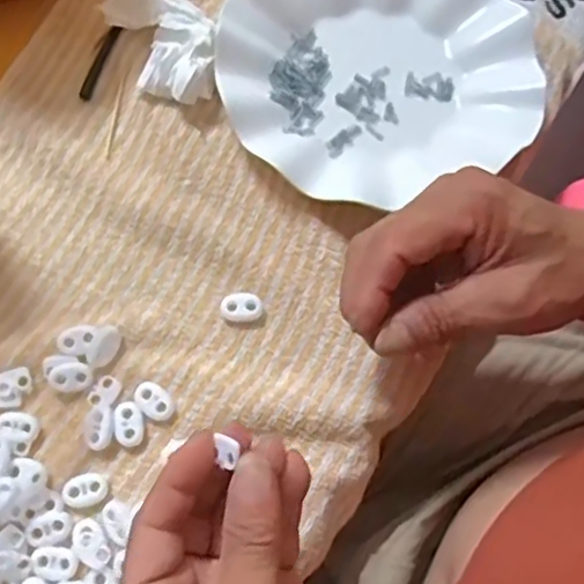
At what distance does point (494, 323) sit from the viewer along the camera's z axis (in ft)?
1.013

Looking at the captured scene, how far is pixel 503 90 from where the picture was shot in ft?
1.393

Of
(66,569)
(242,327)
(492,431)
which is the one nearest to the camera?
(66,569)

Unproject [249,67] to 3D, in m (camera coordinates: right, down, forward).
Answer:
(-0.026, -0.130, 0.416)

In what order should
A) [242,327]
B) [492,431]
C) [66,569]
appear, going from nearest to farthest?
1. [66,569]
2. [242,327]
3. [492,431]

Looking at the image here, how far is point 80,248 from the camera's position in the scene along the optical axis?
387mm

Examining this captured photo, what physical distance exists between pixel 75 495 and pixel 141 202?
161 mm

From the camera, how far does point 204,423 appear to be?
355 mm

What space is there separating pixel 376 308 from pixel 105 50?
0.794 ft

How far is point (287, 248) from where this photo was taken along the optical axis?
397 mm

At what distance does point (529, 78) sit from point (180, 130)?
20.3 centimetres

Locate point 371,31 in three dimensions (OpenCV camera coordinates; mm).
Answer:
(47, -159, 442)

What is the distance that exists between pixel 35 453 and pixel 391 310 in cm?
19.0

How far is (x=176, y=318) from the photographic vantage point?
0.379 meters

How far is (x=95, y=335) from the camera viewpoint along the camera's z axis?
364 millimetres

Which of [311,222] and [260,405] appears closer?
[260,405]

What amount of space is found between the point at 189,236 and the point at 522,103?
0.204 m

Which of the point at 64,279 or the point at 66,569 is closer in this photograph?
the point at 66,569

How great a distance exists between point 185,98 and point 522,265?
21.4 centimetres

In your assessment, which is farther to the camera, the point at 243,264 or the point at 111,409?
the point at 243,264

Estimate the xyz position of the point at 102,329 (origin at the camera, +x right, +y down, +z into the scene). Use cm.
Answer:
(-10.0, 2.0, 36.5)

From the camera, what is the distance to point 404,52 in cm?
44.1

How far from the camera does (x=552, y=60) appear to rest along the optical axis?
44.7 cm
